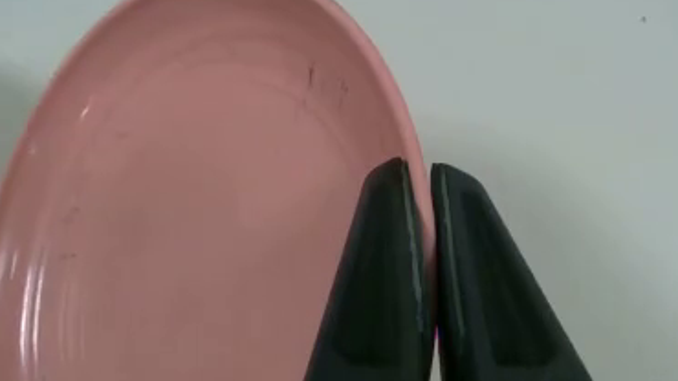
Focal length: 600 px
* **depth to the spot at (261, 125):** 16.4 cm
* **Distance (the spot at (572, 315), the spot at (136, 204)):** 18.7 cm
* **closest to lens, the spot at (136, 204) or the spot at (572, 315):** The spot at (136, 204)
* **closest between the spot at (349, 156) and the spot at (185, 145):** The spot at (349, 156)
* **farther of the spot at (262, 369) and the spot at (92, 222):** The spot at (92, 222)
